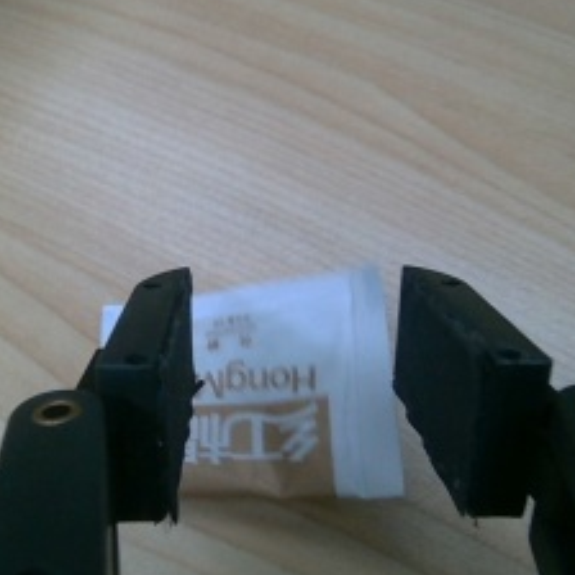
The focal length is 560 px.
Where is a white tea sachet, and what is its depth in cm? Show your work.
Pixel: (288, 388)
Edges: (293, 281), (293, 496)
Size in pixels = 496 - 281 = 215 px
Actual size ≈ 4.6 cm
Distance = focal length * actual size / size in pixels = 560 * 4.6 / 215 = 12.0 cm
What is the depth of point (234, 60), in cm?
18.0
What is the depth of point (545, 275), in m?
0.142
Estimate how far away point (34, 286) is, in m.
0.149
